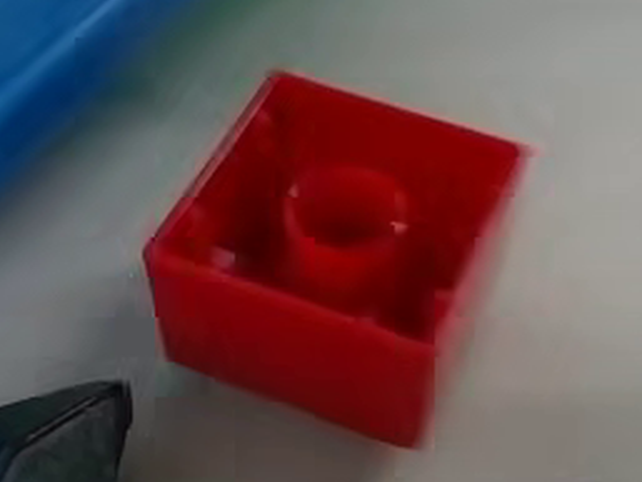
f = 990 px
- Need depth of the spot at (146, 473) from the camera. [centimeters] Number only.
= 11.3
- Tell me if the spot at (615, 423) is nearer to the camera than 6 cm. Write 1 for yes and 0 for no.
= 0
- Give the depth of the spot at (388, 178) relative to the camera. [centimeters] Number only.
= 11.7
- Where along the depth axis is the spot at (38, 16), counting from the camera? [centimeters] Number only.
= 10.8
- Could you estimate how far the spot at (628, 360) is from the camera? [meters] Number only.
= 0.120
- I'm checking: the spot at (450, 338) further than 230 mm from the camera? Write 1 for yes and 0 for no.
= 0
